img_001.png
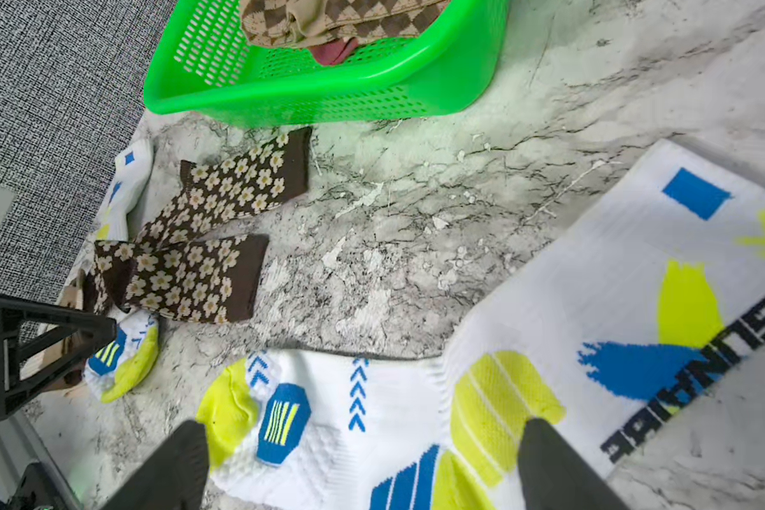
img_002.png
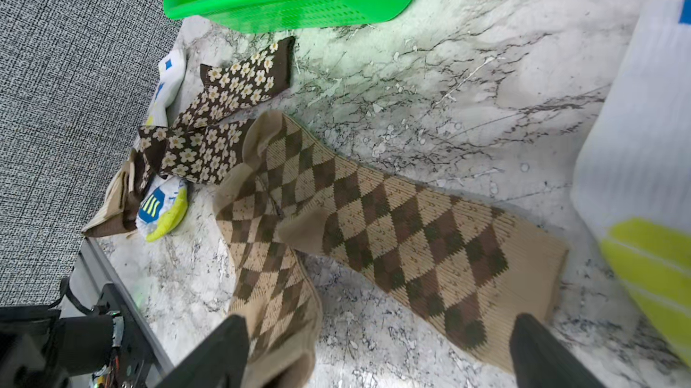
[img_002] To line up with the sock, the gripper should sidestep right.
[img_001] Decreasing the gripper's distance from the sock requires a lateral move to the right.
